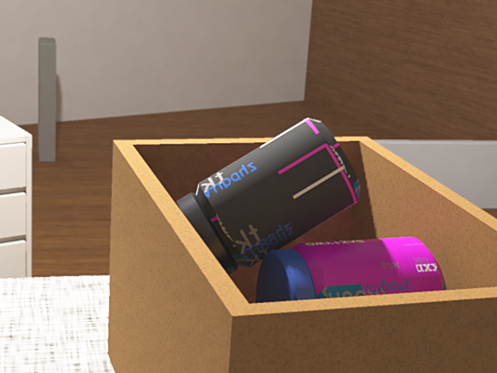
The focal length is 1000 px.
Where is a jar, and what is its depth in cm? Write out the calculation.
Position in the image: (272, 195)
Edge pixels: (245, 154), (296, 238)
Apparent span = sqrt((296 - 245)^2 + (238 - 154)^2) = 98 px
Actual span ≈ 6.2 cm
Distance from the camera = focal length * actual span / apparent span = 1000 * 6.2 / 98 = 63.3 cm
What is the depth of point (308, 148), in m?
0.613
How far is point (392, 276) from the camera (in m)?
0.598
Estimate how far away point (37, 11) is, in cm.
393.7
